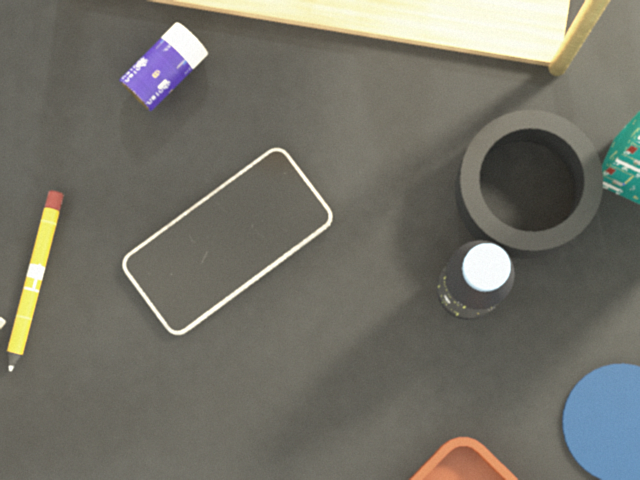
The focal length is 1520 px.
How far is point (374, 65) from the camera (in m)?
1.160
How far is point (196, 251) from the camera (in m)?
1.132
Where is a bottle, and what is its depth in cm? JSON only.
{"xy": [475, 280], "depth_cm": 99.8}
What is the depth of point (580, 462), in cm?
111.4
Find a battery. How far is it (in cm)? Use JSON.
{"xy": [163, 66], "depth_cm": 112.7}
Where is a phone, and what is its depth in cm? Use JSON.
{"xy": [227, 241], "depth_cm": 113.3}
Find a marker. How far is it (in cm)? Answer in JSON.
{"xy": [34, 277], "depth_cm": 112.7}
